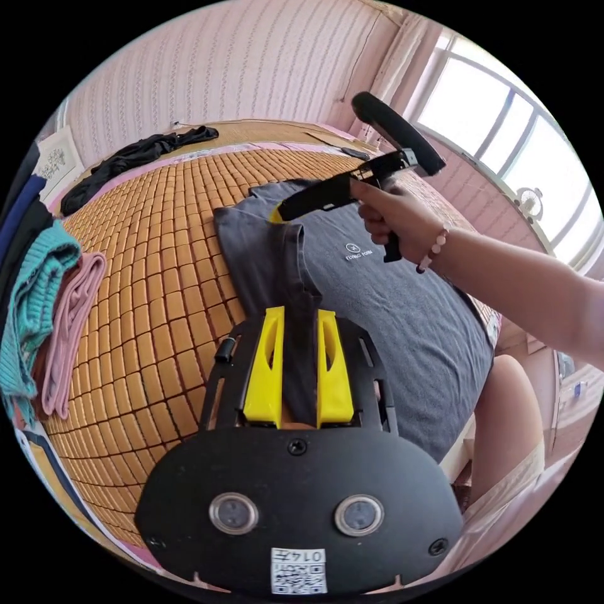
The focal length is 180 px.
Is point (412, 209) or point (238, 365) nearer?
point (238, 365)

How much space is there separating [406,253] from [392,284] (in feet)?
0.279

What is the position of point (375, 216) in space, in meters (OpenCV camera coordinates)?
(0.078, -0.101, 0.171)

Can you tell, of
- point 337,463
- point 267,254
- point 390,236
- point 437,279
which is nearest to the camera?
point 337,463

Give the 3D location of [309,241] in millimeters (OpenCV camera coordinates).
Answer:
(7, -99, 256)

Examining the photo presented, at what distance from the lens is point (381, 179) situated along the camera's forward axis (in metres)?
0.150

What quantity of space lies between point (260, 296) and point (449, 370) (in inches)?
11.41

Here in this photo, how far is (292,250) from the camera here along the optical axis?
0.740 ft

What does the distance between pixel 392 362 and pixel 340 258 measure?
0.161m

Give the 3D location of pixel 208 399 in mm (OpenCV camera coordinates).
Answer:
(-41, 39, 63)

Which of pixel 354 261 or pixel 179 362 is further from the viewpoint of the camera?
pixel 354 261

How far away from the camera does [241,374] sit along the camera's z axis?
0.073m

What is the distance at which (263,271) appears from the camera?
0.212m

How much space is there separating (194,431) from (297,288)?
18.3cm

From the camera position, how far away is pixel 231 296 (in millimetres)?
191

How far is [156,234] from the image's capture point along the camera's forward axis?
0.666 ft

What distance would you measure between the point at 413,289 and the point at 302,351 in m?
0.215

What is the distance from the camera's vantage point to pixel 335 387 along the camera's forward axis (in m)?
0.070

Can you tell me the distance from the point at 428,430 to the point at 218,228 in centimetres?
40.0

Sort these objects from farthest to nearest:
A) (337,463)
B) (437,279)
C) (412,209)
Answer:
(437,279)
(412,209)
(337,463)

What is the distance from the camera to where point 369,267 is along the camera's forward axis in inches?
10.23

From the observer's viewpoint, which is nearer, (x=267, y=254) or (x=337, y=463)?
(x=337, y=463)

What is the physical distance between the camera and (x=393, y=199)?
14.4cm
